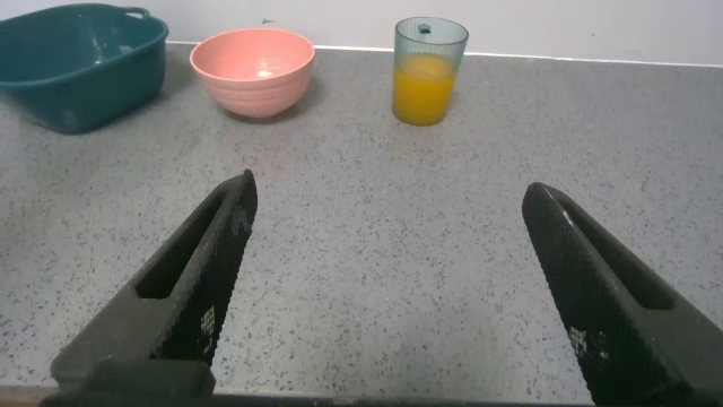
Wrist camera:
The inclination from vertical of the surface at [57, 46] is 20°.
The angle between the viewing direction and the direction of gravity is 45°.
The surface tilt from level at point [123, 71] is 74°.
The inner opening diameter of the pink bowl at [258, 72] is 0.14m.
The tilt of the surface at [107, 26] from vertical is 23°.
